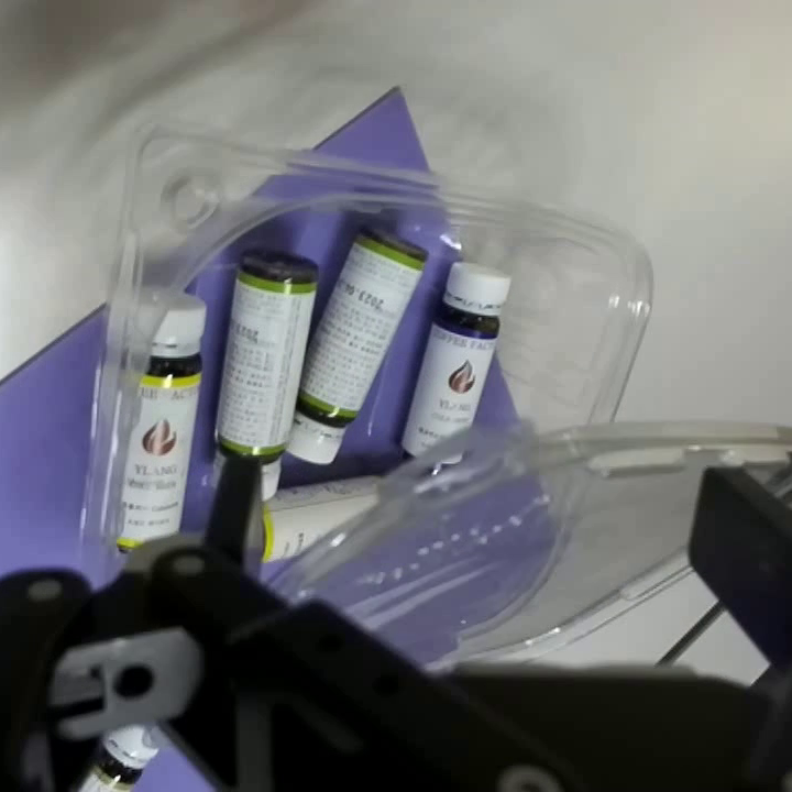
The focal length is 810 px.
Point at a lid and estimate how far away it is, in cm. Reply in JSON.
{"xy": [476, 284], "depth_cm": 28.9}
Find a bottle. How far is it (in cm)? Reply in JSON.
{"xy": [384, 265], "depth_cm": 25.5}
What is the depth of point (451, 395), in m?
0.298
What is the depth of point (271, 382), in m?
0.249
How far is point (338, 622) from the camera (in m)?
0.095
